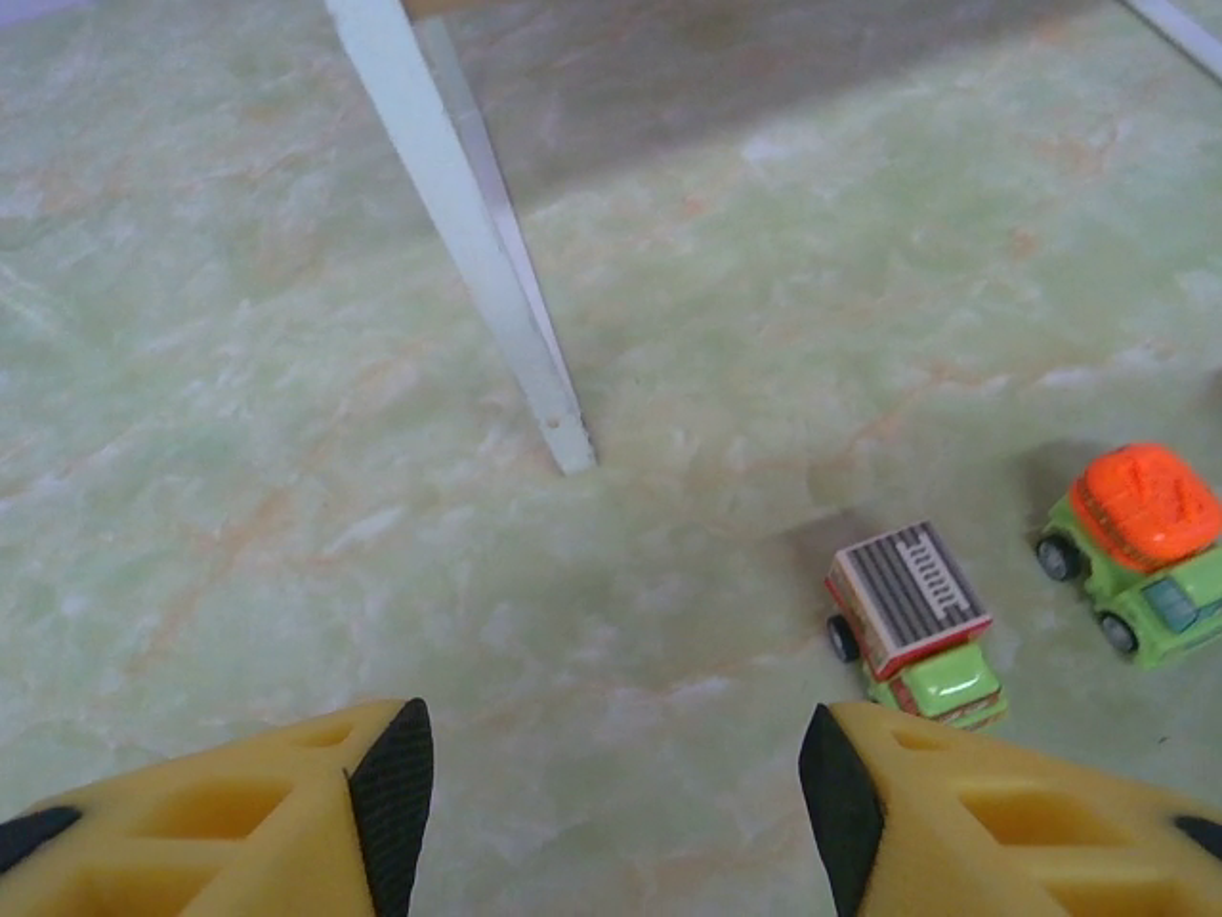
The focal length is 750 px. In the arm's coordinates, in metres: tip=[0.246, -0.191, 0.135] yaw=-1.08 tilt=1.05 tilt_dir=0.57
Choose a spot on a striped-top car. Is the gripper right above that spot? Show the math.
Striped-top car: pixel (909, 621)
Where the gripper would land: (687, 803)
Error right in the image ~ 0.056 m
Error up in the image ~ 0.035 m
Image right, in the arm's axes = (cos(yaw), sin(yaw)) = (cos(-1.08), sin(-1.08)) = (0.471, -0.882)
Image up, in the arm's axes = (-sin(yaw), cos(yaw)) = (0.882, 0.471)
Move = error right * image right + error up * image up = 0.056 * (0.471, -0.882) + 0.035 * (0.882, 0.471) = (0.057, -0.033) m
Target = tip + move = (0.246, -0.191) + (0.057, -0.033) = (0.303, -0.224) m
Distance to move = sqrt(0.057**2 + (-0.033)**2) = 0.066 m
Lined up (within 0.02 m)? 0.066 >= 0.02, so no
